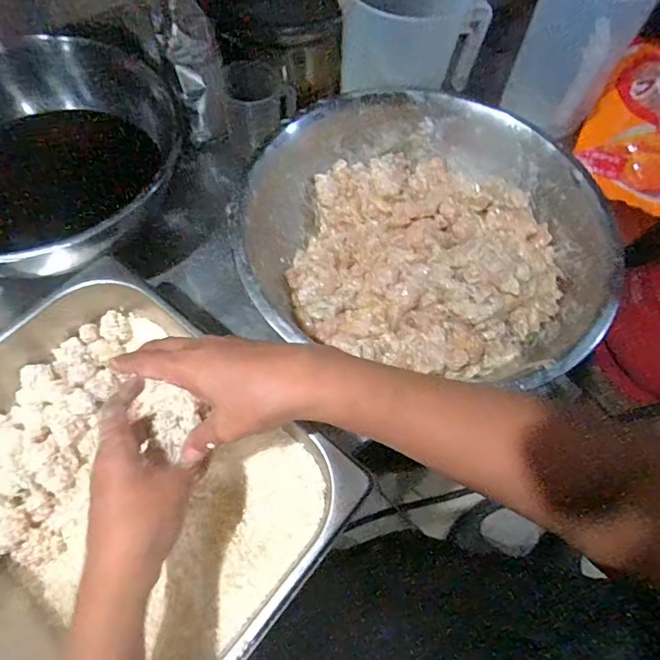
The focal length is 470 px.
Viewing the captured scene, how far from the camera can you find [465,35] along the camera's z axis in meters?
0.541

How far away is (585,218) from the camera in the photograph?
1.522ft

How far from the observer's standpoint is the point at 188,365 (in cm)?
30.4

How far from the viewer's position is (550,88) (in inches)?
22.79

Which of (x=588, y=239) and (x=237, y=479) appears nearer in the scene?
(x=237, y=479)

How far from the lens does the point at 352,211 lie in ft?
1.698

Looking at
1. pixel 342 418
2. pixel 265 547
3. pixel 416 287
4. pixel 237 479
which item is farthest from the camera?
pixel 416 287

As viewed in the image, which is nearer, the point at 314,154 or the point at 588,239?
the point at 588,239

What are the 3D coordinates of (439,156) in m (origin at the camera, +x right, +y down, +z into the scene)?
(0.127, -0.200, 0.545)

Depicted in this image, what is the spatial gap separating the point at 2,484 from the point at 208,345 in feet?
0.782

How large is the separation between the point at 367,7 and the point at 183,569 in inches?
22.73

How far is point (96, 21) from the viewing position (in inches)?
19.90

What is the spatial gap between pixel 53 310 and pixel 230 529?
264 mm

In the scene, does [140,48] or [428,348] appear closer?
[428,348]

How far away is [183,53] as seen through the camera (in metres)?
0.534

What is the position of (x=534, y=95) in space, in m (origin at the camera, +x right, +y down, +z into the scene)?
(0.264, -0.303, 0.609)

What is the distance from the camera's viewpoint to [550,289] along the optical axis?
18.08 inches

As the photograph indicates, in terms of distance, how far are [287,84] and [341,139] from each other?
12.7 cm

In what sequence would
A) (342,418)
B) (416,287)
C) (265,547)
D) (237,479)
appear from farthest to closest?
1. (416,287)
2. (237,479)
3. (265,547)
4. (342,418)

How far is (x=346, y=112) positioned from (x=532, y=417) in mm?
372

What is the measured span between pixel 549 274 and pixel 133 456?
0.405m

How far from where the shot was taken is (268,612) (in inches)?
12.72

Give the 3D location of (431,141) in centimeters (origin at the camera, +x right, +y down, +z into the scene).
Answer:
(11.7, -21.6, 54.0)
